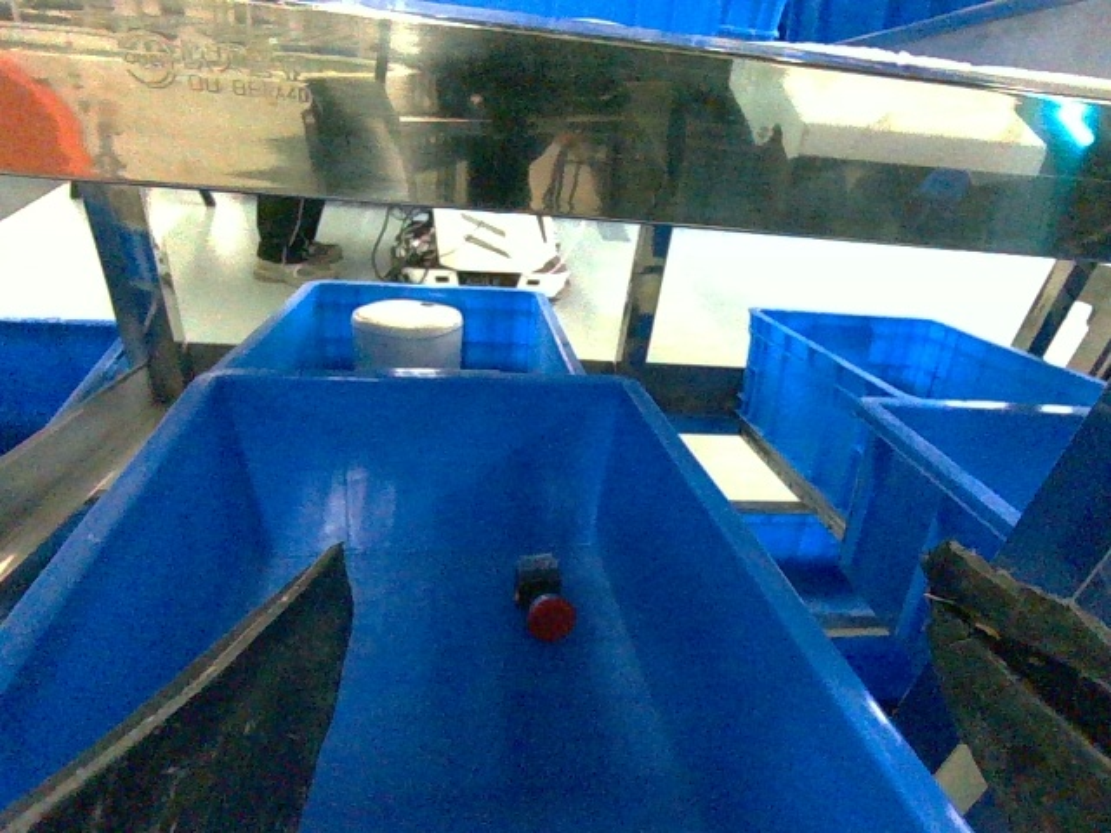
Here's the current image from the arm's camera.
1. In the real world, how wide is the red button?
My estimate is 0.037 metres.
